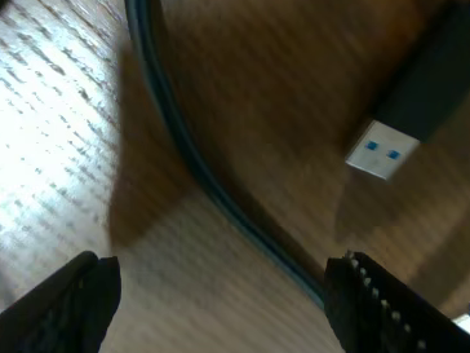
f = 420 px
The lateral shift required before the jaws line up with the black USB plug @ column 462, row 42 is 48 millimetres to the right.
In the wrist camera image, pointing straight at the black USB plug @ column 462, row 42 requires the gripper to move up.
The axial distance from the jaws to the black USB plug @ column 462, row 42 is 11 millimetres.
